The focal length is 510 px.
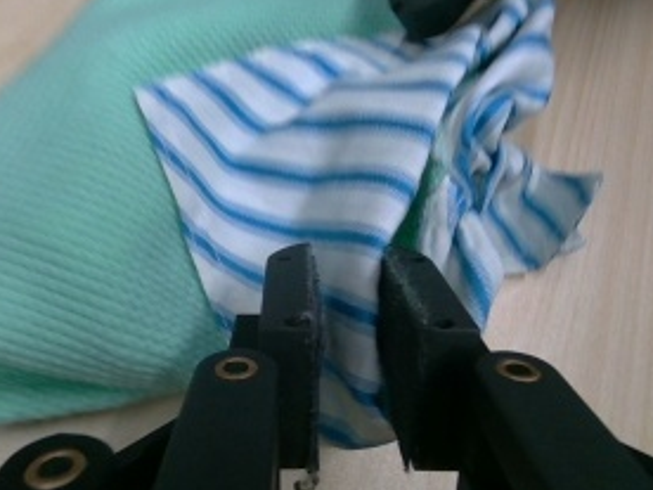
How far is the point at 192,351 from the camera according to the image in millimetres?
99

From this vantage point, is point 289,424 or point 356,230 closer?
point 289,424

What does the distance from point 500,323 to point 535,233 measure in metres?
0.028

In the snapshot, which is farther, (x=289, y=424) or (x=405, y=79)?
(x=405, y=79)

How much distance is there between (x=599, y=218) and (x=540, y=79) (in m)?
0.070

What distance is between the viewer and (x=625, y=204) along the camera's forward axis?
181mm

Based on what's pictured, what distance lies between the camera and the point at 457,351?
0.244ft

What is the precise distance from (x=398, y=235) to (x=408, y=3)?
0.194 ft

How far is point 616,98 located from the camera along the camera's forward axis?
20.2cm

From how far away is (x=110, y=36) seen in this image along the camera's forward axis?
0.448ft

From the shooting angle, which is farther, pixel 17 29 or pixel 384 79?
pixel 17 29

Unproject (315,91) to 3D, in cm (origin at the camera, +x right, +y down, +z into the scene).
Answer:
(-0.3, -4.0, 13.3)

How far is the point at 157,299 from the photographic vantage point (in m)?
0.099

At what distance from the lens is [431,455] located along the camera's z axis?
0.078 m

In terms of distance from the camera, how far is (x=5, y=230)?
4.40 inches

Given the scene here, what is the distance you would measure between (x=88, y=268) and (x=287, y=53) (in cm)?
7.9

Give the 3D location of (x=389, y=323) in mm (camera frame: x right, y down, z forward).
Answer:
(11, 14, 91)

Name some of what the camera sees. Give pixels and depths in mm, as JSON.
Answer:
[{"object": "green cloth", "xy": [22, 242], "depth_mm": 111}]
